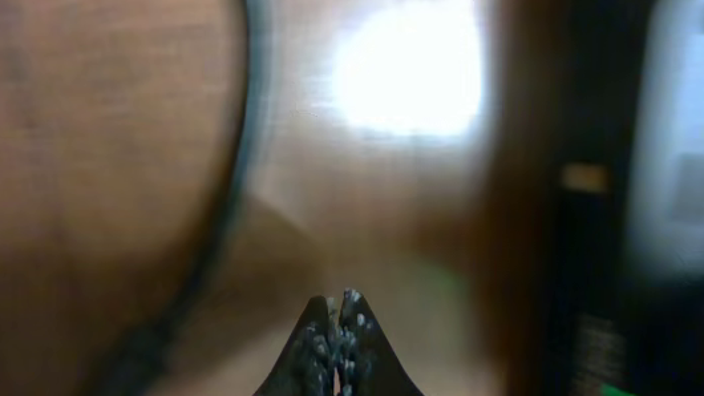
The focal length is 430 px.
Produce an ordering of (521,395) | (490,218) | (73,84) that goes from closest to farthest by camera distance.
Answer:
(73,84), (490,218), (521,395)

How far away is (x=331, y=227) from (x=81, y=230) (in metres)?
0.053

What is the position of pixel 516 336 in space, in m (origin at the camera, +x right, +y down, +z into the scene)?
(0.050, 0.042, 0.136)

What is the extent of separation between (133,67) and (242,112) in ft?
0.072

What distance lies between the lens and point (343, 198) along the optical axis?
0.102m

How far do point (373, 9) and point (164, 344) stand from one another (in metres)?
0.088

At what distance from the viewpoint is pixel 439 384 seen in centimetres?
13.0

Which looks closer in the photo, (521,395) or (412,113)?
(412,113)

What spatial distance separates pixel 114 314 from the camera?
9.1 centimetres

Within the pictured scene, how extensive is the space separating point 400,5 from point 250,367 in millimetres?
92

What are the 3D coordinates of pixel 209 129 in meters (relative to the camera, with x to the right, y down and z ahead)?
(-0.029, -0.014, 0.087)

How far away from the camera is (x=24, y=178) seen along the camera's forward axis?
77 millimetres

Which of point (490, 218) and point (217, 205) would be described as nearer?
point (217, 205)

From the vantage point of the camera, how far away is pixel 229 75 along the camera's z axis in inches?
3.34

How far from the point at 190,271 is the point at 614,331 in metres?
0.103

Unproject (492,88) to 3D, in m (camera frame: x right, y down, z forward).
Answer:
(0.034, -0.027, 0.107)

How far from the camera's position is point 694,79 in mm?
80

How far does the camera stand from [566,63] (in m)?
0.112

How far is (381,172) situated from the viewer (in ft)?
0.338

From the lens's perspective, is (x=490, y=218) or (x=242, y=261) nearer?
(x=242, y=261)

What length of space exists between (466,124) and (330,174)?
0.121 ft

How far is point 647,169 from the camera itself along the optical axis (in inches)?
3.57

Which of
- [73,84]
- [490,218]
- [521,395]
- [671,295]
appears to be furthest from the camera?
[521,395]
